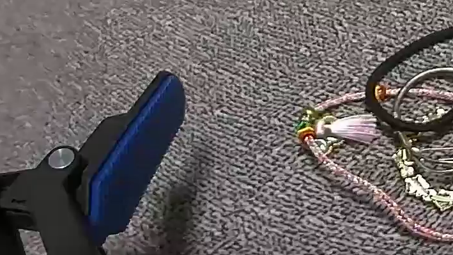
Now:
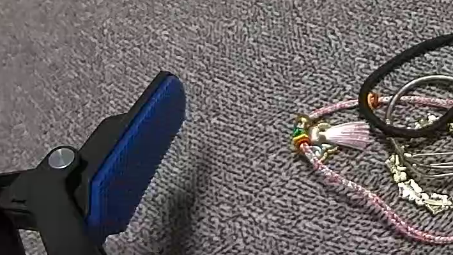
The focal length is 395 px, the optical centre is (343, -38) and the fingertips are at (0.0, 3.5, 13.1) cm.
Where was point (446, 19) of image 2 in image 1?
out of view
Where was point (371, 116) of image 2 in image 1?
[378, 109]
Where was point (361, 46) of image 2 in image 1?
[369, 37]
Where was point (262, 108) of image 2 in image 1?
[266, 100]
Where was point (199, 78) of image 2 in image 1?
[202, 69]
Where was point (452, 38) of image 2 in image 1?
out of view
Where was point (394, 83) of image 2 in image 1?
[402, 76]
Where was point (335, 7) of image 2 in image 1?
out of view
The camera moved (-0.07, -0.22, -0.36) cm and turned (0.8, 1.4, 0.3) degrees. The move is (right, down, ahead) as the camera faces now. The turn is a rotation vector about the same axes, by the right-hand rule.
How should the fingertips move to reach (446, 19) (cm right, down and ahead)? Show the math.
Match in image 1: out of view, so can't triangulate
Depth ≈ 17.7 cm
Right of the camera ≈ 4.8 cm
Down from the camera ≈ 2.6 cm
Offset = (right, down, depth) − fingertips = (4.8, 2.6, 17.7) − (0.0, 3.5, 13.1) = (4.8, -0.9, 4.6) cm
Between the fingers? no
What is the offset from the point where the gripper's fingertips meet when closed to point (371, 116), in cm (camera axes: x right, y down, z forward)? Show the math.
Match in image 1: (378, 109)
Lens distortion: small
Corrected for the turn = (378, 109) rotated by (-0.8, -1.4, -0.3) degrees = (369, 115)
Parallax in x = 369 − 371 = -2 px, too small to triangulate
Depth ≈ 13.9 cm
Right of the camera ≈ 1.1 cm
Down from the camera ≈ 5.7 cm
Offset = (right, down, depth) − fingertips = (1.1, 5.7, 13.9) − (0.0, 3.5, 13.1) = (1.1, 2.2, 0.8) cm
Between the fingers? no
